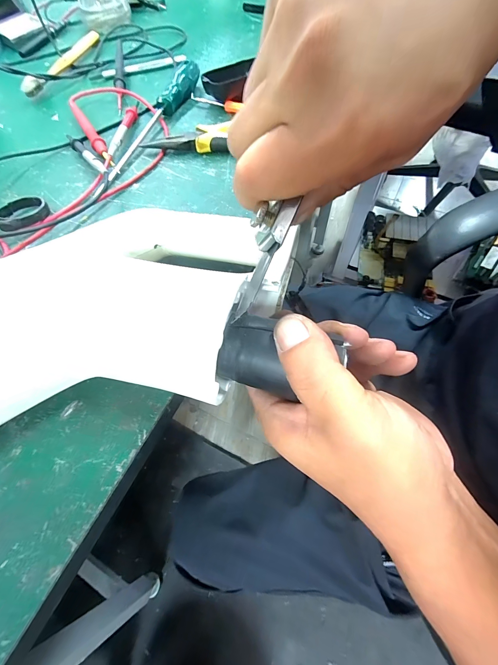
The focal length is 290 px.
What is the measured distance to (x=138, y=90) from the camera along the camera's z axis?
39.0 cm

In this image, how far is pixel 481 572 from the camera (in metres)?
0.133

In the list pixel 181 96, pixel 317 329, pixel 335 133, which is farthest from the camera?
pixel 181 96

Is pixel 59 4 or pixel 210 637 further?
pixel 210 637

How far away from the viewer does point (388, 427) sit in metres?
0.116

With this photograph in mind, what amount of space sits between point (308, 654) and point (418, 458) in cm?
90.3

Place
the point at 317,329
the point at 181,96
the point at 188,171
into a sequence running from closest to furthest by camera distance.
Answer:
the point at 317,329 < the point at 188,171 < the point at 181,96

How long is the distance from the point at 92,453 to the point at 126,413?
2.8 cm

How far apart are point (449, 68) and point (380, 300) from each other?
390 millimetres

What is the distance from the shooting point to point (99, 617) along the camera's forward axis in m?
0.516

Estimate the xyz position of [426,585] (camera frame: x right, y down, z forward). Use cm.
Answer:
(7.8, 11.1, 13.2)

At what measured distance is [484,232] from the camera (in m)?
0.377

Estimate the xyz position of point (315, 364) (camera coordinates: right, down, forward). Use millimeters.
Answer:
(27, 13, 118)

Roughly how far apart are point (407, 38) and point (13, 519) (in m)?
0.267

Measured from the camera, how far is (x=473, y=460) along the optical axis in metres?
0.276

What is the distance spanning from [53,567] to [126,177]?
312 mm

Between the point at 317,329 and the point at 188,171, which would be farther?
the point at 188,171

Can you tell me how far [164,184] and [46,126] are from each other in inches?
8.47

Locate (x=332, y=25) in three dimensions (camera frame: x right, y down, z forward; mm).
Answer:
(25, -90, 85)

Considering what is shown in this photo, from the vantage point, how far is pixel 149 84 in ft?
1.280

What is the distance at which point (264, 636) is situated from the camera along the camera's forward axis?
712 millimetres

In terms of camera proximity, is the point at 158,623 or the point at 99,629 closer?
the point at 99,629

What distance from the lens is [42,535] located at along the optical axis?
153 mm
